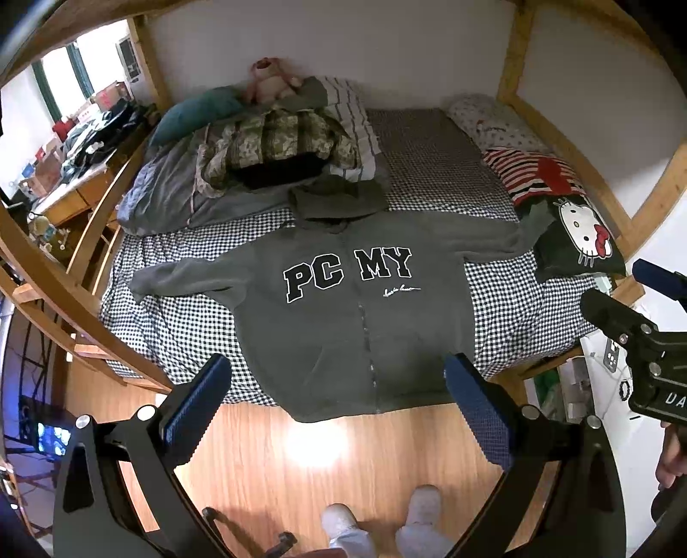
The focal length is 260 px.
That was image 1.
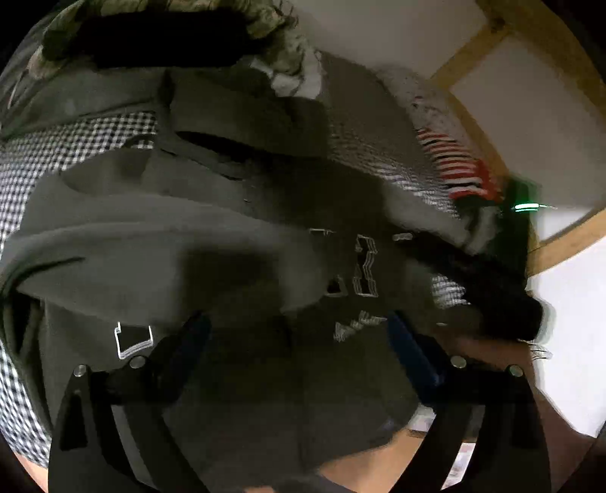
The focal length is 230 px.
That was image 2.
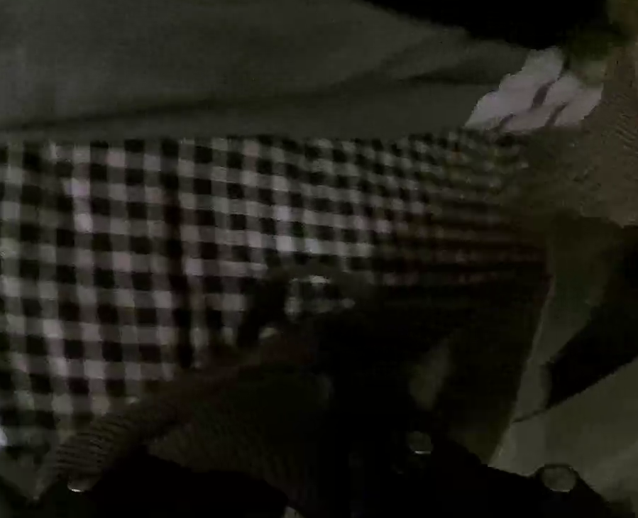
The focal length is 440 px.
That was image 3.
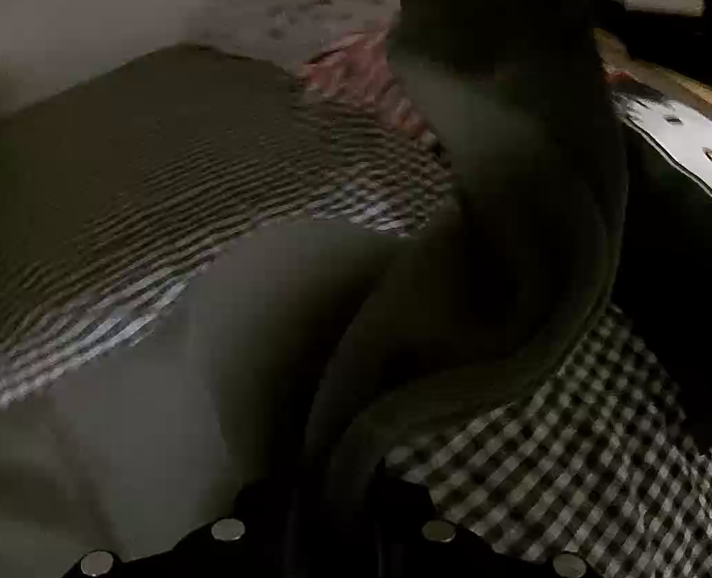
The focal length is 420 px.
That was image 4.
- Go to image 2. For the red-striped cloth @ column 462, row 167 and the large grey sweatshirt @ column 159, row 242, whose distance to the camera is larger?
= red-striped cloth
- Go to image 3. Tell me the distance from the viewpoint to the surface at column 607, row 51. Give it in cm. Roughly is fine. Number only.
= 21
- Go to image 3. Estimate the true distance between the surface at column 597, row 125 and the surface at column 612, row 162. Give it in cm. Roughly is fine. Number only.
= 5
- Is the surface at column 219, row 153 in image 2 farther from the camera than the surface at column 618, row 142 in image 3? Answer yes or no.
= no
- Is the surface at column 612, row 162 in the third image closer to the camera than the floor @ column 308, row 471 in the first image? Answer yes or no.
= yes
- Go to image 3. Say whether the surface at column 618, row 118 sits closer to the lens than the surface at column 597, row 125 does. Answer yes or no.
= no
